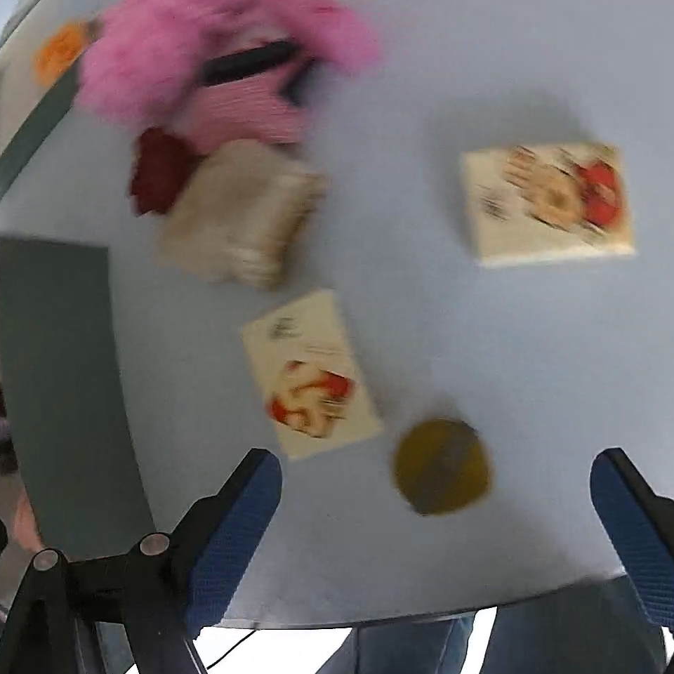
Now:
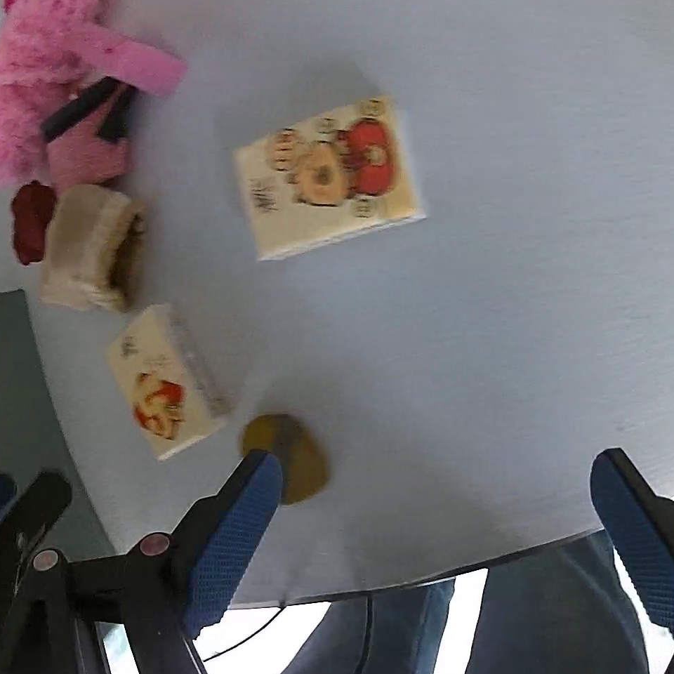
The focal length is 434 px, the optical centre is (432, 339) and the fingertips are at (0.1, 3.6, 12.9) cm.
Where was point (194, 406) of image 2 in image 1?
[361, 403]
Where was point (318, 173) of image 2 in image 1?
[554, 197]
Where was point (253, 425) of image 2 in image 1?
[419, 432]
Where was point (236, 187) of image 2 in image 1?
[455, 188]
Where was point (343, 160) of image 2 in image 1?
[580, 192]
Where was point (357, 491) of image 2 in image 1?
[509, 506]
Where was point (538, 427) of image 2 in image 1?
out of view
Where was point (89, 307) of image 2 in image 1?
[221, 278]
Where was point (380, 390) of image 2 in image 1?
[559, 407]
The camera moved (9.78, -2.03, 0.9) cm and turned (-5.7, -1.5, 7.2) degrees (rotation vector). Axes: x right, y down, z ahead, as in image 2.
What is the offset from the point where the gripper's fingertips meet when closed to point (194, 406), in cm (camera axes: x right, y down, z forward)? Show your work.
Same point in image 1: (361, 403)
Lens distortion: too large to triangulate
Depth: about 20.3 cm
Right of the camera: about -12.6 cm
Down from the camera: about 3.5 cm
Offset = (right, down, depth) - fingertips = (-12.6, 3.5, 20.3) - (0.1, 3.6, 12.9) = (-12.7, -0.1, 7.4) cm
Between the fingers? no
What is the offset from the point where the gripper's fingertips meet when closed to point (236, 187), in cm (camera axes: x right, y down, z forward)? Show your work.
Same point in image 1: (455, 188)
Lens distortion: too large to triangulate
Depth: about 19.3 cm
Right of the camera: about -9.9 cm
Down from the camera: about -7.7 cm
Offset = (right, down, depth) - fingertips = (-9.9, -7.7, 19.3) - (0.1, 3.6, 12.9) = (-10.0, -11.3, 6.4) cm
Between the fingers? no
